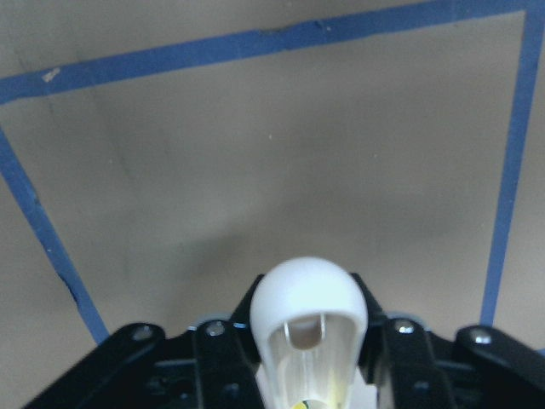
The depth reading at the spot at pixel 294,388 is fifteen centimetres.
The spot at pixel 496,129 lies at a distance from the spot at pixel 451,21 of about six centimetres.
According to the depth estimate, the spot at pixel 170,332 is twenty-three centimetres from the camera.
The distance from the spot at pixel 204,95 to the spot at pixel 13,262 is thirteen centimetres.
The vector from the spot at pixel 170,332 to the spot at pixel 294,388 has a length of ten centimetres.
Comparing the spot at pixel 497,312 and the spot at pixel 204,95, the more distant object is the spot at pixel 497,312.
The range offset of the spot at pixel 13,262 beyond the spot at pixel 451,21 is three centimetres.
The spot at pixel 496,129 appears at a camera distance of nineteen centimetres.
